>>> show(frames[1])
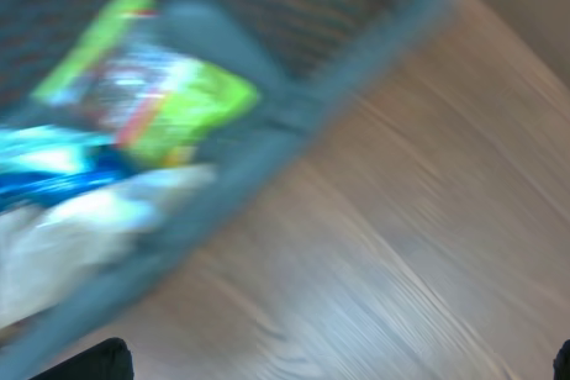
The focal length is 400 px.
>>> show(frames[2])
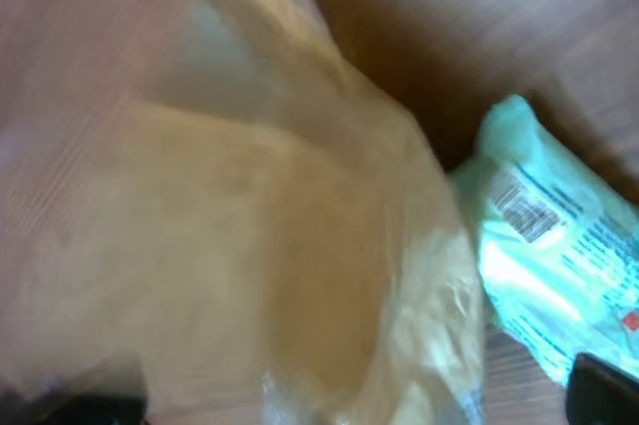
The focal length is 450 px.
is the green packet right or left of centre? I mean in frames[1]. left
